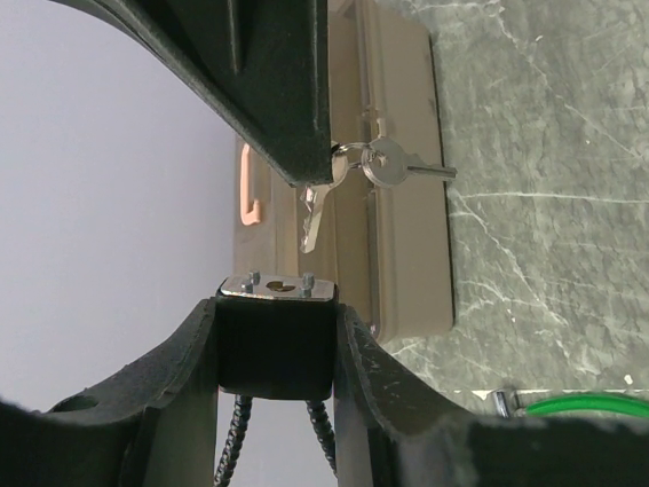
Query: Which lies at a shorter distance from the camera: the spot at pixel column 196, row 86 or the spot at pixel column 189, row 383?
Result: the spot at pixel column 189, row 383
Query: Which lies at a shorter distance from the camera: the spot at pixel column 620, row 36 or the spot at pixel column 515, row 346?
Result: the spot at pixel column 620, row 36
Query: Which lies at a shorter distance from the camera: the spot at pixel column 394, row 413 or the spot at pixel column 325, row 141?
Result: the spot at pixel column 394, row 413
